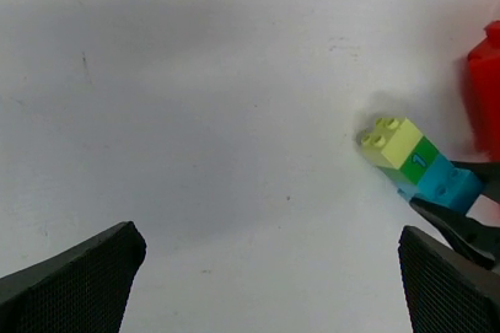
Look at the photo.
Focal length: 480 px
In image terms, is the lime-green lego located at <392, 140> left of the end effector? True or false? false
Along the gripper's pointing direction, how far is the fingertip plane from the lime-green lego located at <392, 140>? roughly 15.0 cm
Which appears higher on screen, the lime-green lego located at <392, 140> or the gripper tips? the lime-green lego located at <392, 140>
